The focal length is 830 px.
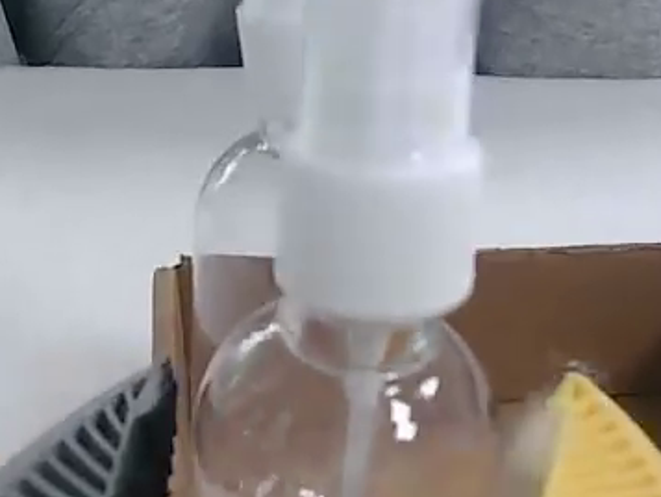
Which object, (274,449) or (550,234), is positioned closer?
(274,449)

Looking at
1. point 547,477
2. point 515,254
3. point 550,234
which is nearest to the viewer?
point 547,477

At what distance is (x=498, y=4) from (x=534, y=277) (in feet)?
0.680

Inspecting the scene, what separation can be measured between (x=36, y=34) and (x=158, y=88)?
6.7 centimetres

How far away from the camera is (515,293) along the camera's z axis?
232 millimetres

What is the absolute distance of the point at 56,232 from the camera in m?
0.312

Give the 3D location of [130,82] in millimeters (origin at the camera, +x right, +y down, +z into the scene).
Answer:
(-99, -83, 407)

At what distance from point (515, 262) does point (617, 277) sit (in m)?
0.029

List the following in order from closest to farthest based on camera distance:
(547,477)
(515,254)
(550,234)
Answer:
1. (547,477)
2. (515,254)
3. (550,234)

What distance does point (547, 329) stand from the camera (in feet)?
0.793

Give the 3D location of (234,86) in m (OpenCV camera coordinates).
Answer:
(-0.048, -0.081, 0.411)

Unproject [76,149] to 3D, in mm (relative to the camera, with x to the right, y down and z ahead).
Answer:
(-111, -43, 356)

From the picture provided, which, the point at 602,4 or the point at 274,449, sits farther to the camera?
the point at 602,4

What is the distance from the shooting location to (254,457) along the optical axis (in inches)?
4.54

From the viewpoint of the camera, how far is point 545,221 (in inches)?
13.20

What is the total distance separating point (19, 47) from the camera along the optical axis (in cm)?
40.5

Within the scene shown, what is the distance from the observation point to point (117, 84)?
1.325 feet

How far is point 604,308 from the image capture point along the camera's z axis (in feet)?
0.787

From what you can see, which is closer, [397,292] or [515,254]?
[397,292]

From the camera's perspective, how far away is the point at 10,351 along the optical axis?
264 mm

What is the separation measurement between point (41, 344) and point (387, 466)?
187 mm

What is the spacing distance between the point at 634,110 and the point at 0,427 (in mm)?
315

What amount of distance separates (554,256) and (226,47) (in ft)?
0.759
